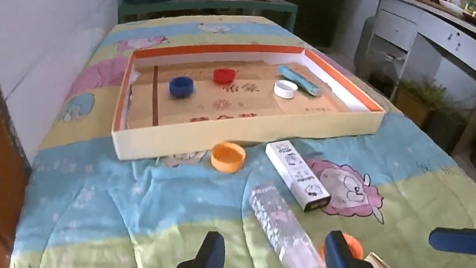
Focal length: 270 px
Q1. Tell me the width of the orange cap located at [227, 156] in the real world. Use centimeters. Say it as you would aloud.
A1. Three centimetres

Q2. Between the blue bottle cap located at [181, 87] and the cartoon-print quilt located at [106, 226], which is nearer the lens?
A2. The cartoon-print quilt

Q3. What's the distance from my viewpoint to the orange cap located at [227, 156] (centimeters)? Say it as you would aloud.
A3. Twenty-four centimetres

